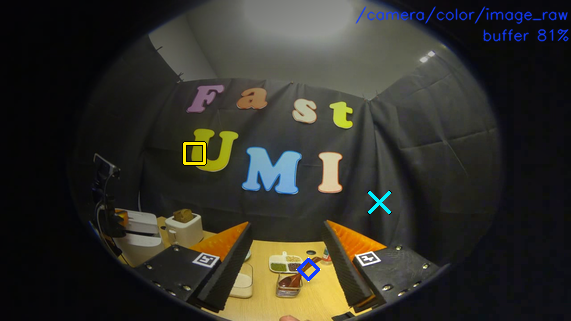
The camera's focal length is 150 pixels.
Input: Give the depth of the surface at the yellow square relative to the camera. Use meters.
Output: From the lens, the surface at the yellow square is about 0.816 m away.
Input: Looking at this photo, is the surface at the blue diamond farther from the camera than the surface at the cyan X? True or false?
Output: False.
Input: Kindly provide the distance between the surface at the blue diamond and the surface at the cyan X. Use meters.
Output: Measured in 3D, the distance from the surface at the blue diamond to the surface at the cyan X is 0.606 m.
